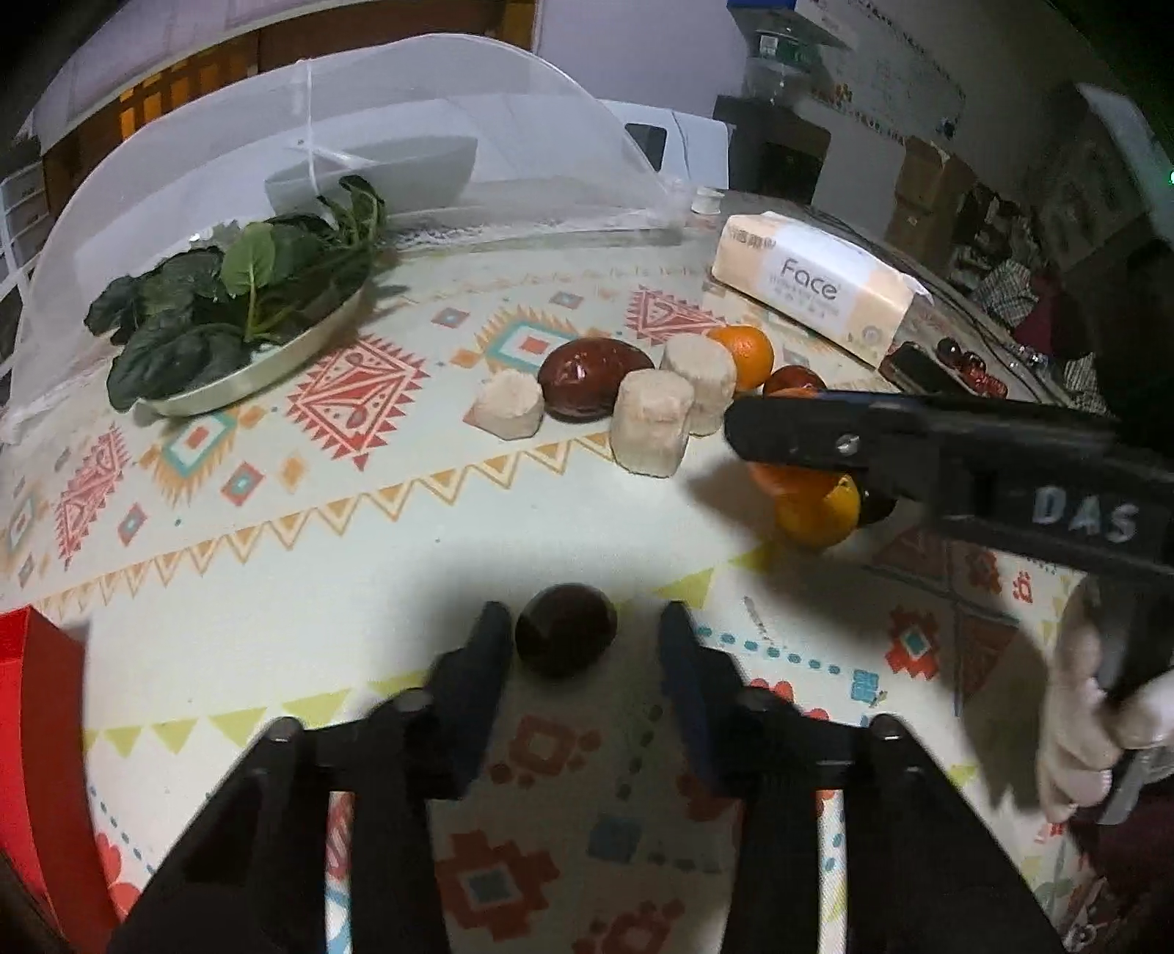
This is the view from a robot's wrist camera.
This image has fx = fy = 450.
The dark brown fruit at (564, 630) stays put; if you carried the orange at (748, 343) there, would you move it right or left across the image?
A: right
B: left
B
Looking from the dark brown fruit at (564, 630) in the image, is the orange at (748, 343) up or down?
A: up
B: down
A
Is the dark brown fruit at (564, 630) too big across to fit between gripper fingers set to 10 millimeters?
A: Yes
B: No
A
which direction in depth does the dark brown fruit at (564, 630) travel to get to the orange at (748, 343): farther from the camera or closer to it?
A: farther
B: closer
A
